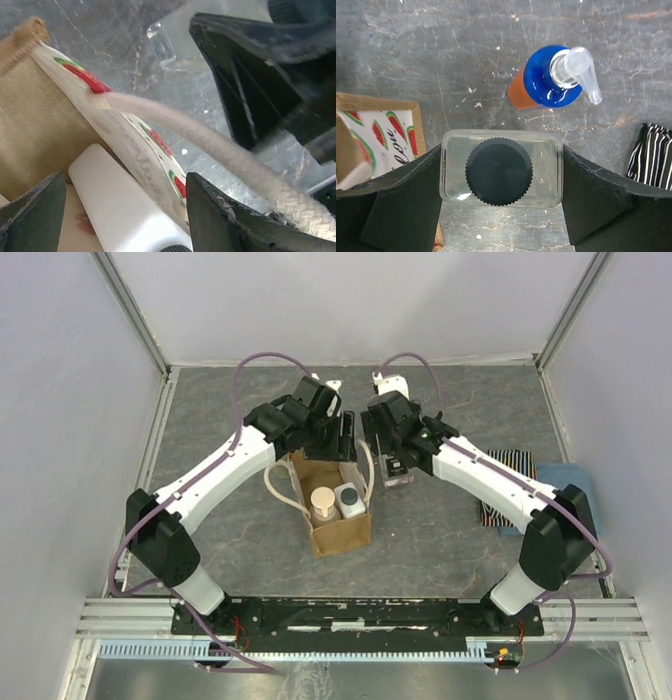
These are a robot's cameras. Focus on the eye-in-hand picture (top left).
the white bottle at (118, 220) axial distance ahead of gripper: 0.6 cm
